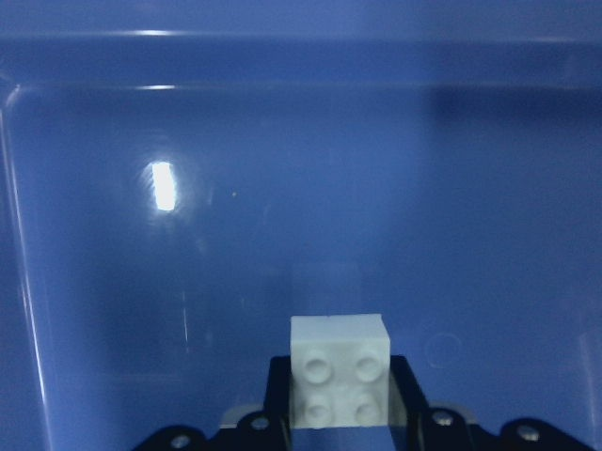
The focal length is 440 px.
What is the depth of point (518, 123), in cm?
16.7
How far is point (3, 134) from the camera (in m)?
0.162
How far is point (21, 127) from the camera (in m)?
0.164
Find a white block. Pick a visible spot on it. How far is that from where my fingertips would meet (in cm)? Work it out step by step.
Where the fingertips would meet: pixel (337, 383), depth ≈ 16.0 cm
White block: pixel (340, 352), depth ≈ 14.1 cm
Forward = object depth - fingertip depth = 14.1 - 16.0 = -1.9 cm
Right of the fingertips ≈ -0.1 cm
Down from the fingertips ≈ -1.7 cm
Total distance = √(forward² + right² + down²) = √((-1.9)² + (-0.1)² + (-1.7)²) = 2.6 cm
